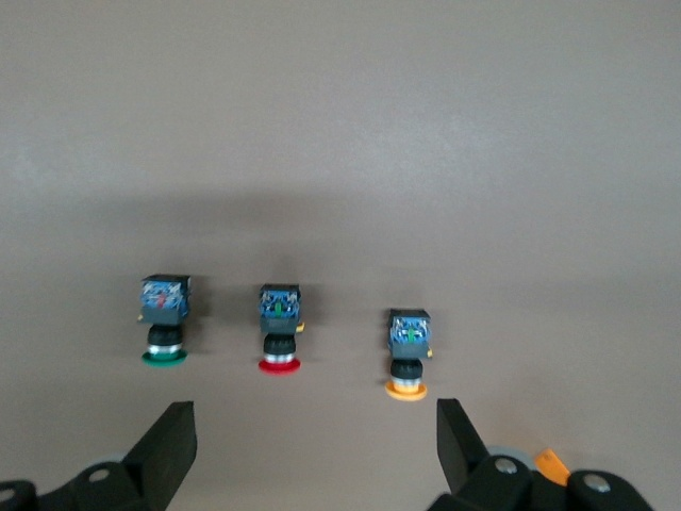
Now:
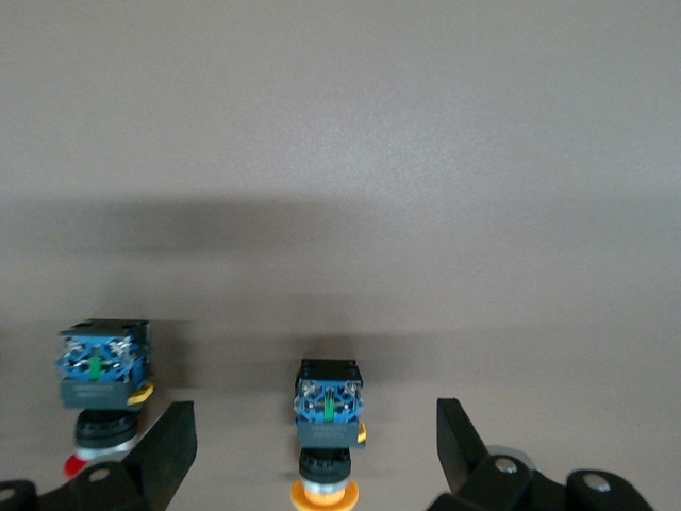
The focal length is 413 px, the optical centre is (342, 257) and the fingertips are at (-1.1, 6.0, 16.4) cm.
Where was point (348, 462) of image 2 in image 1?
[421, 367]
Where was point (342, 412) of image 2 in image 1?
[418, 338]
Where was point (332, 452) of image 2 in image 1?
[411, 361]
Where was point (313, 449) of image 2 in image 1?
[400, 360]
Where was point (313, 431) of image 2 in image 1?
[401, 349]
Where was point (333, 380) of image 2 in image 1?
[413, 317]
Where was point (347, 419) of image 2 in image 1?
[421, 342]
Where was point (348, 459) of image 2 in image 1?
[421, 365]
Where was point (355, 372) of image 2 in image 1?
[425, 313]
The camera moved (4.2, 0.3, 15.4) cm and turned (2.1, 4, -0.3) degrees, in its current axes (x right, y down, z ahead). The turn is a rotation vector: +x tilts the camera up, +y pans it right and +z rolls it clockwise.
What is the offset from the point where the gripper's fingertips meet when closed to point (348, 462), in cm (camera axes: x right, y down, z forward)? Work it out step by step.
In image 1: (421, 367)
Lens distortion: small
With the camera's turn undone = (421, 367) rotated by (-2.1, -4, 0.3) degrees = (392, 382)
Disparity in y = 382 - 462 = -80 px
Pixels from centre = 382 - 257 = 125 px
Depth = (focal length * move down - pixels from centre * move ahead) / disparity = (413 * 0.3 - 125 * 15.4) / (-80) = (123.9 - 1925) / (-80) = -1801.1 / (-80) = 22.5 cm
Right of the camera = (x - centre x) * depth / focal length = (348 - 342) * 22.5 / 413 = 0.3 cm
Down from the camera = (y - centre y) * depth / focal length = (462 - 257) * 22.5 / 413 = 11.2 cm
From the fingertips = (right, down, depth) - fingertips = (0.3, 11.2, 22.5) - (-1.1, 6.0, 16.4) = (1.4, 5.2, 6.1) cm
Between the fingers? no
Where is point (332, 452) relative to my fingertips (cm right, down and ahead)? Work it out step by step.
In image 1: (411, 361)
Lens distortion: small
With the camera's turn undone = (411, 361) rotated by (-2.1, -4, 0.3) degrees = (382, 377)
Disparity in y = 377 - 452 = -75 px
Pixels from centre = 377 - 257 = 120 px
Depth = (focal length * move down - pixels from centre * move ahead) / disparity = (413 * 0.3 - 120 * 15.4) / (-75) = (123.9 - 1848) / (-75) = -1724.1 / (-75) = 23.0 cm
Right of the camera = (x - centre x) * depth / focal length = (332 - 342) * 23.0 / 413 = -0.6 cm
Down from the camera = (y - centre y) * depth / focal length = (452 - 257) * 23.0 / 413 = 10.9 cm
From the fingertips = (right, down, depth) - fingertips = (-0.6, 10.9, 23.0) - (-1.1, 6.0, 16.4) = (0.5, 4.9, 6.6) cm
Between the fingers? no
